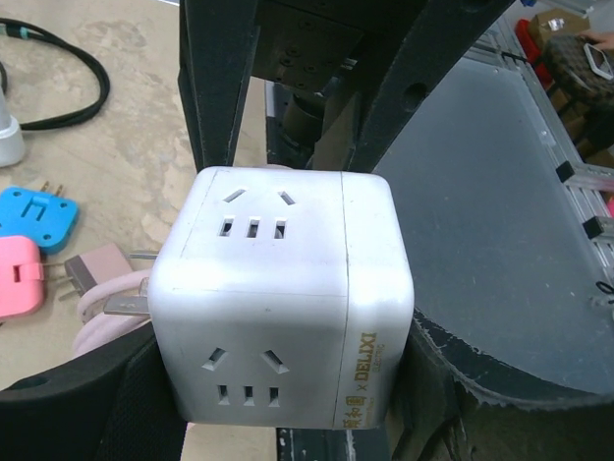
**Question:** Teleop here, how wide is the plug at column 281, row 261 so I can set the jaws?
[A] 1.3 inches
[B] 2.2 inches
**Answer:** B

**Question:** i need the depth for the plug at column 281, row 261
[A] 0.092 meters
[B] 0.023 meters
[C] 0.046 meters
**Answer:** A

